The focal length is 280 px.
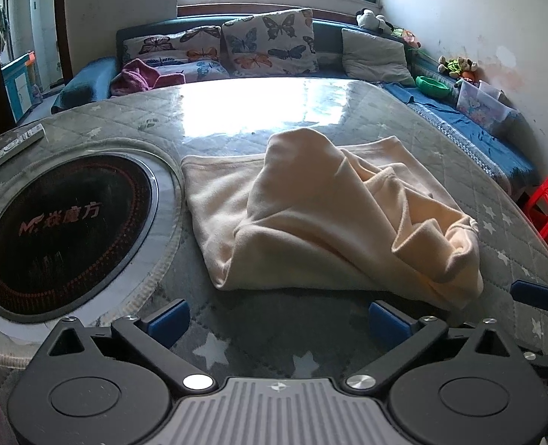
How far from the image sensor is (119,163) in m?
0.302

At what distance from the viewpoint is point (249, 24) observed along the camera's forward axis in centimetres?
142.8

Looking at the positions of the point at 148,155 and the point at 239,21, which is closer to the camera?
the point at 148,155

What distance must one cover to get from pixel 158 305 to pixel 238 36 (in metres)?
1.770

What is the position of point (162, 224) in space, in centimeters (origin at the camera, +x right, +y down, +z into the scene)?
(-10.1, 0.1, 24.1)

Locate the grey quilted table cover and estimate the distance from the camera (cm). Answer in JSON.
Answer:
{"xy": [285, 361], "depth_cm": 16.4}

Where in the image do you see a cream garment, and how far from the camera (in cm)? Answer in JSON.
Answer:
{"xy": [330, 214], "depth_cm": 20.5}

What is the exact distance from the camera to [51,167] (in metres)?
0.294

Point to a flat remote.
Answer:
(11,150)

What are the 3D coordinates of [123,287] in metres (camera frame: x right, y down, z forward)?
(-0.118, 0.049, 0.192)

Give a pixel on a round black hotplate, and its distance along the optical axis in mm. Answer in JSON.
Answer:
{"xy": [64, 222], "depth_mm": 232}

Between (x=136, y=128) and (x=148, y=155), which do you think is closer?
(x=148, y=155)

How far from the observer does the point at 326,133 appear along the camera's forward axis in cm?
37.8

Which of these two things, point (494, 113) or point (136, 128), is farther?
point (494, 113)

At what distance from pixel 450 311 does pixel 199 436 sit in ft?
0.750

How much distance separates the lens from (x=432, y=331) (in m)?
0.083

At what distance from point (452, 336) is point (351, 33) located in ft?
7.263

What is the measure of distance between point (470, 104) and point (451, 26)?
83.2cm

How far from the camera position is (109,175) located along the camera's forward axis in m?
0.287

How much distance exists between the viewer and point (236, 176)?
279 millimetres

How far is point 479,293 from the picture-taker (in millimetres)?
149
